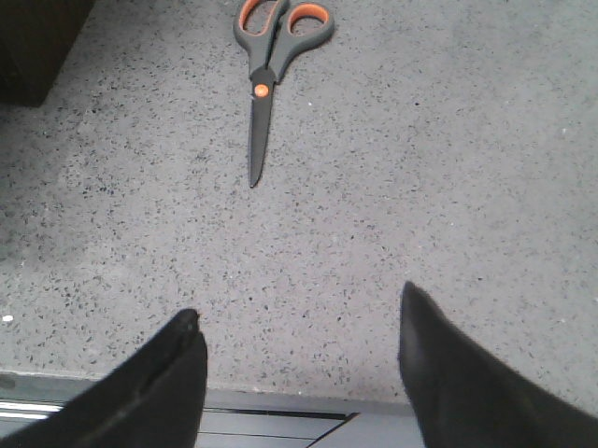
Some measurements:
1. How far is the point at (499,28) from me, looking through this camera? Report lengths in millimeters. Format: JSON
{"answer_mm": 413}
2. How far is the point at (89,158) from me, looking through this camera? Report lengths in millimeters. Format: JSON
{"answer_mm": 299}
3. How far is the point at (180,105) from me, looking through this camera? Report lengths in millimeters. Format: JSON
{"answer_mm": 330}
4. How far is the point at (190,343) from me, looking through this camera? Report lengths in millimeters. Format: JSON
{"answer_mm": 100}
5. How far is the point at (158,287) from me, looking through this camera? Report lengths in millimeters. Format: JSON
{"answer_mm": 260}
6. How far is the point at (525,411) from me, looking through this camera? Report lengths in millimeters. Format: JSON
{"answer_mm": 68}
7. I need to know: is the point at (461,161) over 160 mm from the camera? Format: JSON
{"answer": true}
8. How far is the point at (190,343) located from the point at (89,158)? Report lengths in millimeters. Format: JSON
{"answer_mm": 236}
